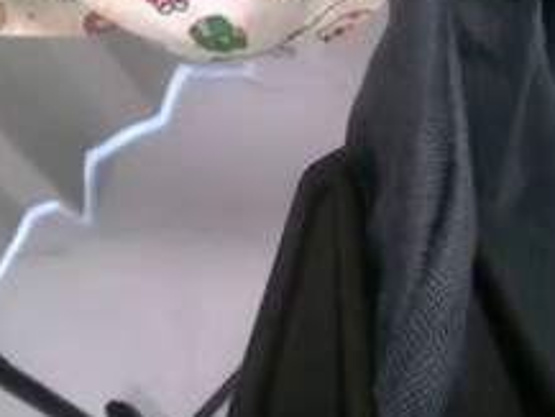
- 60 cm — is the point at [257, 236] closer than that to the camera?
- No
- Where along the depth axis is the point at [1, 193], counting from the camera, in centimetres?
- The depth is 151.1 cm.
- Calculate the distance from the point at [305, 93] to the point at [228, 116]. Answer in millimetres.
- Straight line: 152 mm.
